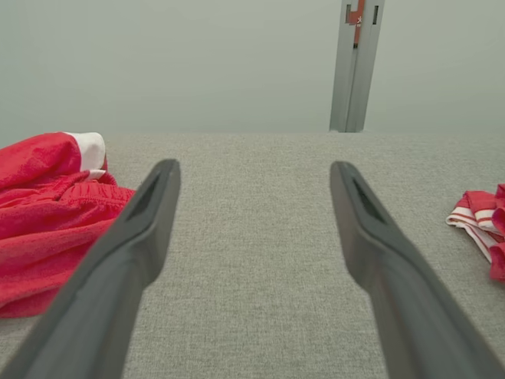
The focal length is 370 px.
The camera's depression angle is 37 degrees.
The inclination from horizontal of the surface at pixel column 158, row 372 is 0 degrees.
